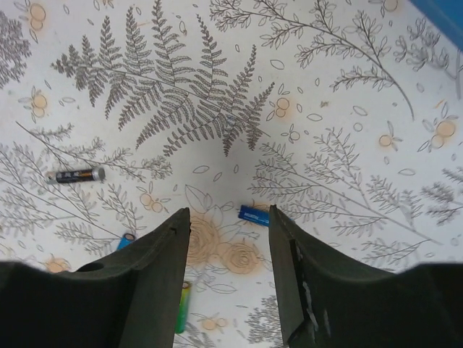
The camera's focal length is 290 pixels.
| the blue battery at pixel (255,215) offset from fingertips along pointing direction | 34 millimetres. |
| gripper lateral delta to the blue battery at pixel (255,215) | 19 millimetres right. |
